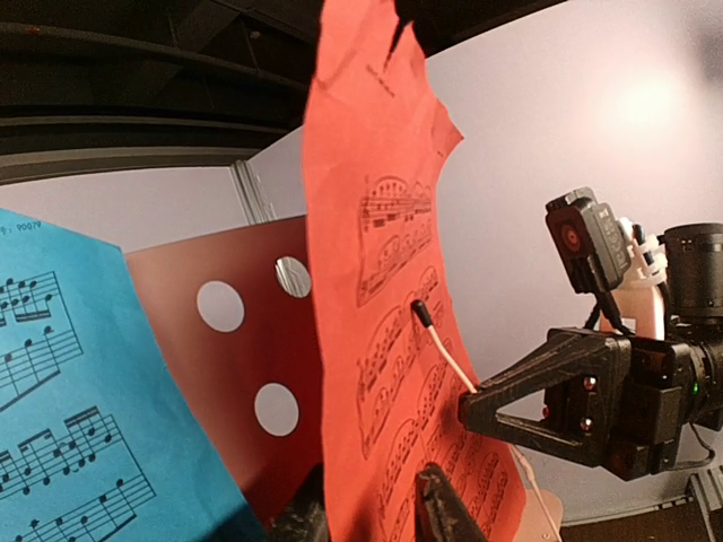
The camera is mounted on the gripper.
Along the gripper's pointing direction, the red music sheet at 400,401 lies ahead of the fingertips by 3.9 cm.
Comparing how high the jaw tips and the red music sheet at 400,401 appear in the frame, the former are lower.
